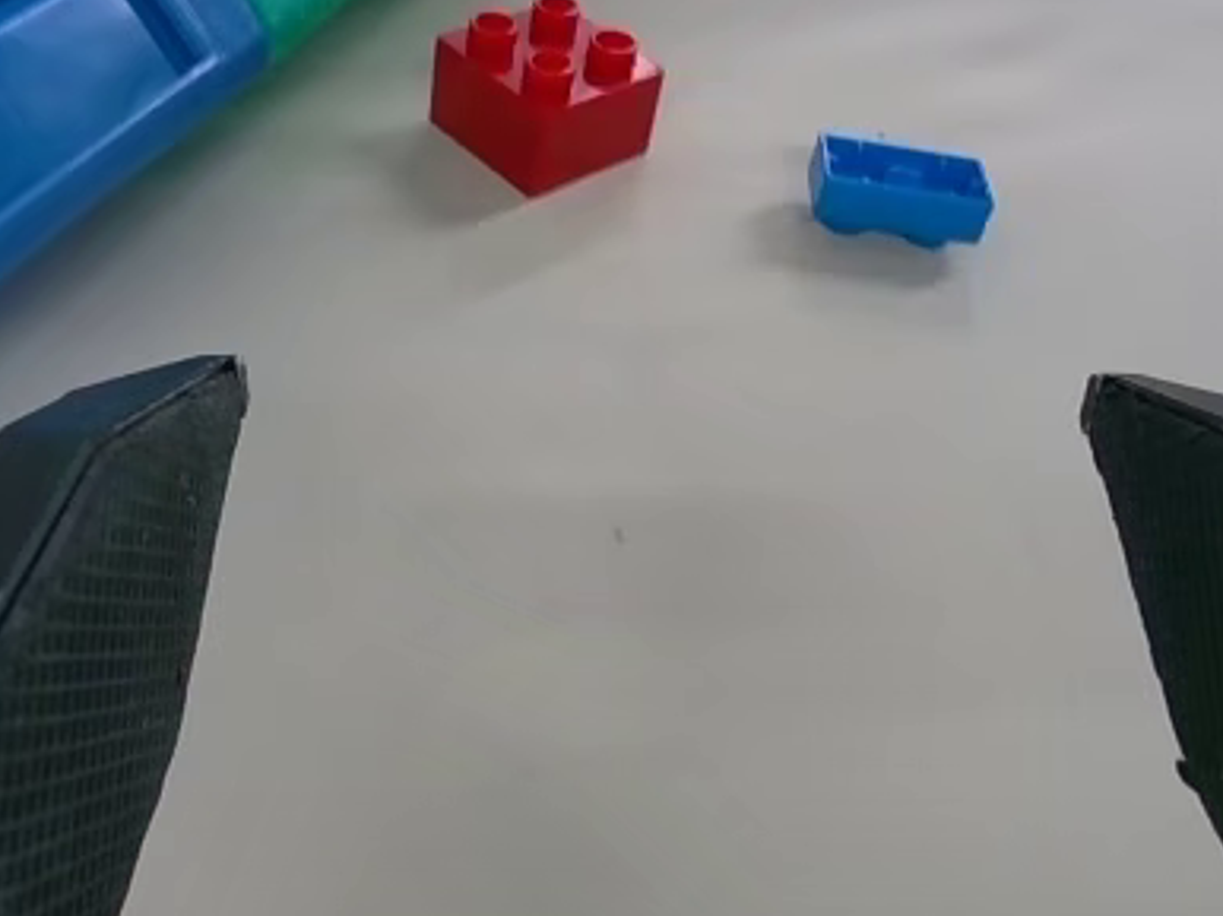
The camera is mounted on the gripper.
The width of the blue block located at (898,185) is 16 millimeters.
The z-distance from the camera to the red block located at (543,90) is 216 millimeters.
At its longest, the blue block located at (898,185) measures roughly 33 millimeters.
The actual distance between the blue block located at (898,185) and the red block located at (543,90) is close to 66 millimeters.
